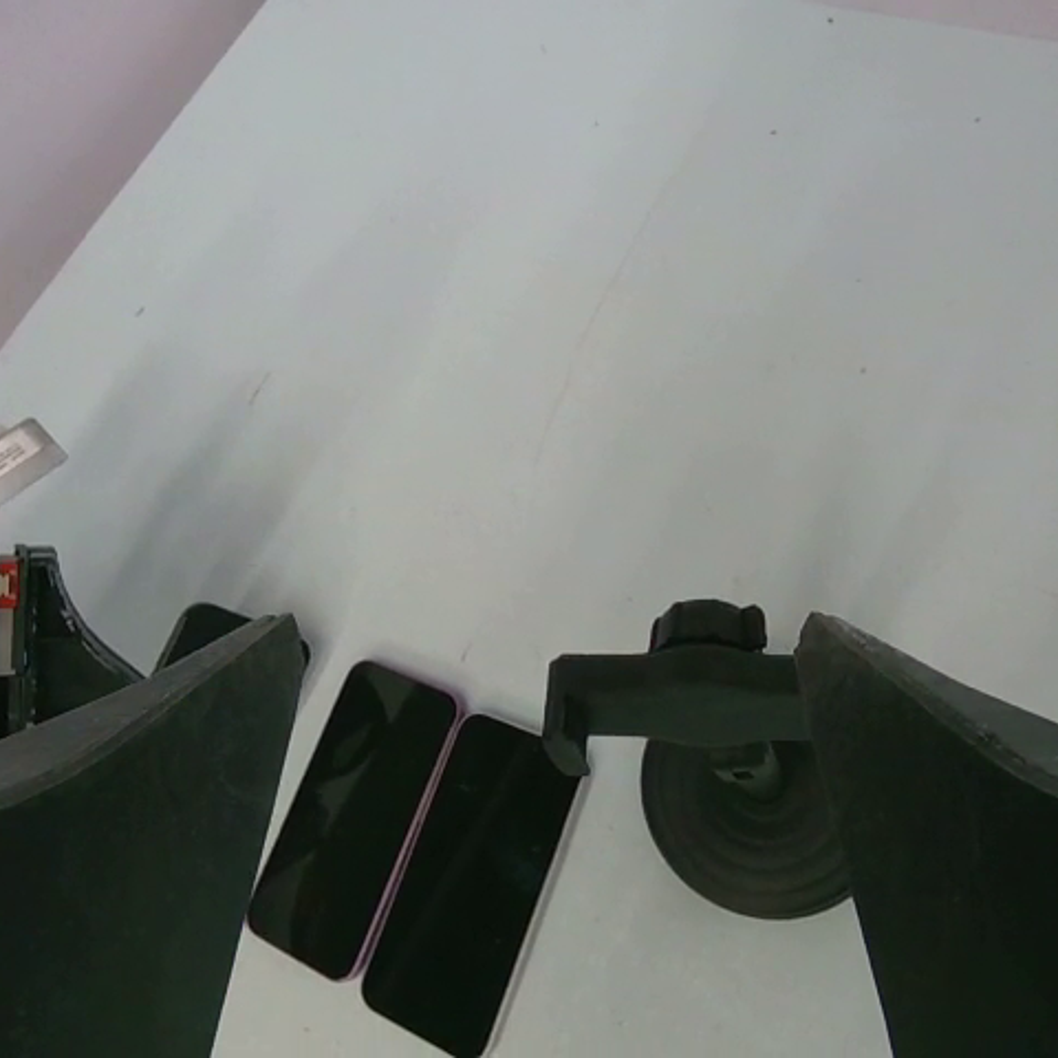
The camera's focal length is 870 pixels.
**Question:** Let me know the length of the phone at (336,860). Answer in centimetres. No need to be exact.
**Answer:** 14 cm

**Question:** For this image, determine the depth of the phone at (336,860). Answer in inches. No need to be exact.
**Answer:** 17 in

